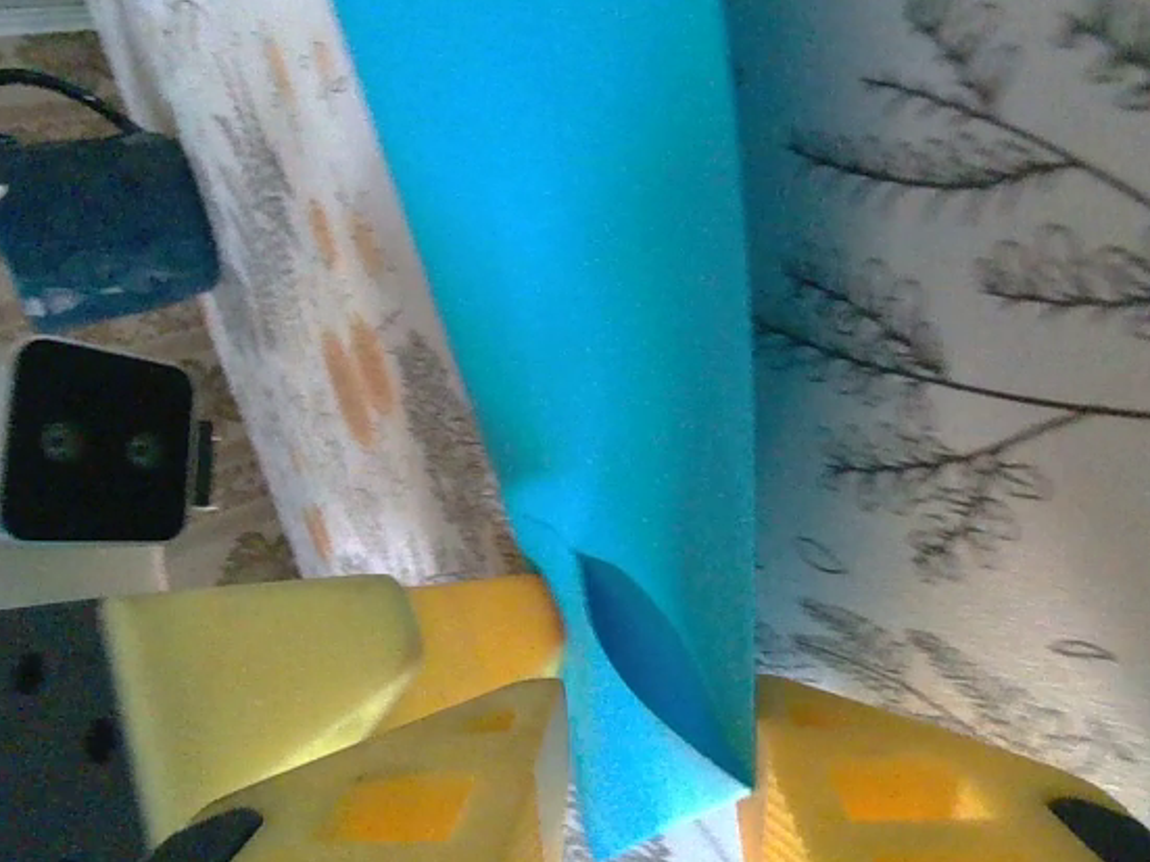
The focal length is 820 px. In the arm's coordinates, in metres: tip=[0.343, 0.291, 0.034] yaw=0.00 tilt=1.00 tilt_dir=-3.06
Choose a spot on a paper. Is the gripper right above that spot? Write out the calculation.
Paper: at (575, 220)
Going straight down, the gripper lands at: (780, 645)
Offset right in the picture ≈ -0.031 m
Offset up in the picture ≈ 0.048 m
Picture right, in the arm's axes = (cos(yaw), sin(yaw)) = (cos(0.00), sin(0.00)) = (1.000, 0.000)
Picture up, in the arm's axes = (-sin(yaw), cos(yaw)) = (0.000, 1.000)
Move = offset right × picture right + offset up × picture up = -0.031 × (1.000, 0.000) + 0.048 × (0.000, 1.000) = (-0.031, 0.048) m
Goal = tip + move = (0.343, 0.291) + (-0.031, 0.048) = (0.312, 0.339) m
Length of the move = √((-0.031)² + 0.048²) = 0.057 m
Lined up (within 0.02 m)? 0.057 ≥ 0.02, so no
